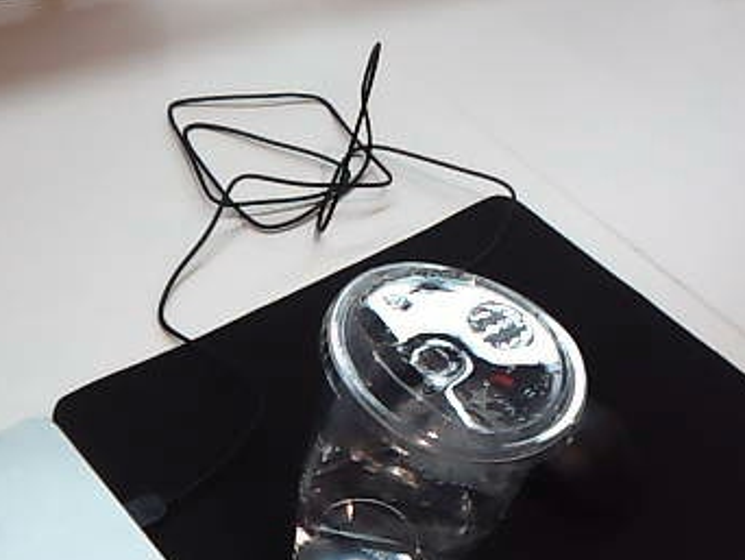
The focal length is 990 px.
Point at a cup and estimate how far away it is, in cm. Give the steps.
Pixel: (454, 380)
Opposite edges: (318, 429), (536, 461)
Apparent span = sqrt((536 - 318)**2 + (461 - 429)**2) = 220 px
True span ~ 8.2 cm
Depth = focal length * true span / apparent span = 990 * 8.2 / 220 = 36.9 cm
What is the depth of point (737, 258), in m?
0.688
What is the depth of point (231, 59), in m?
0.734
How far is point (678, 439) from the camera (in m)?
0.557
